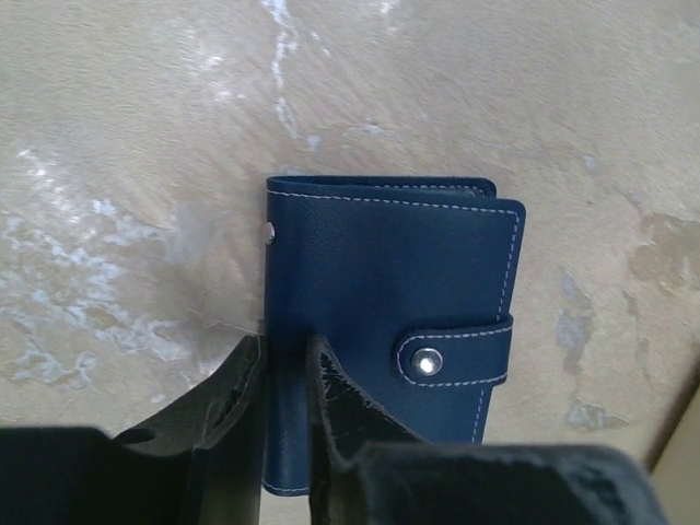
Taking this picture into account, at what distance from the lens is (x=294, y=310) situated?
0.141 meters

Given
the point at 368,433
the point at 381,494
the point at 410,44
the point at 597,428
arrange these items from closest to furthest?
1. the point at 381,494
2. the point at 368,433
3. the point at 410,44
4. the point at 597,428

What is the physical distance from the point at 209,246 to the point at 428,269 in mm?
68

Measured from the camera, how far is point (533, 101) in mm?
153

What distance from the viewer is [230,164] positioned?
0.139m

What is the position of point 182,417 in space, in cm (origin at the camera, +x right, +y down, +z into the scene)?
(-2.9, 2.7, 7.9)

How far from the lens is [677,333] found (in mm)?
186

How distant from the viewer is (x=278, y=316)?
14.3 centimetres

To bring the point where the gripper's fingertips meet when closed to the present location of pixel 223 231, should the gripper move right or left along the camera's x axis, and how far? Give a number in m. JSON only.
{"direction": "left", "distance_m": 0.020}

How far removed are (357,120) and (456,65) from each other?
35 mm

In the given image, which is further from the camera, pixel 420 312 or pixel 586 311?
pixel 586 311

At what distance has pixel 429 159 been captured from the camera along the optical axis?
5.93 inches

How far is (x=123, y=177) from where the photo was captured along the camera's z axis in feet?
0.440

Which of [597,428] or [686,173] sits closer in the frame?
[686,173]

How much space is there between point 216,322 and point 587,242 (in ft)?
0.426

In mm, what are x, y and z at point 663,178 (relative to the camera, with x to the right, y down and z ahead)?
(106, -29, 168)

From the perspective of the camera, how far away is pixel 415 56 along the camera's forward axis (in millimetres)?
142

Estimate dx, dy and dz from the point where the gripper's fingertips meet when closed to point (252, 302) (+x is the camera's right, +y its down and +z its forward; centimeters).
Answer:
(-1.2, -1.3, 0.4)

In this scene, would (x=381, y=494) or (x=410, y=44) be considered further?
(x=410, y=44)

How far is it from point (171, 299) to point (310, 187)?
0.058 meters

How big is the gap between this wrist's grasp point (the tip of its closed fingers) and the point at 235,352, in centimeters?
2.8

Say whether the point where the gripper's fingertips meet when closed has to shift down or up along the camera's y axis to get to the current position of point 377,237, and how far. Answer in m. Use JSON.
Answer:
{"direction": "up", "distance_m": 0.034}

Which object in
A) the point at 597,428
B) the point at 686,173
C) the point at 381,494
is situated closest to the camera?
the point at 381,494

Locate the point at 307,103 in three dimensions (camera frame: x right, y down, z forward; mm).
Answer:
(-13, -47, 139)

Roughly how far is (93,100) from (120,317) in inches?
2.59

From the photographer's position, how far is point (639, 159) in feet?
0.540

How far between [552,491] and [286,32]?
13.4cm
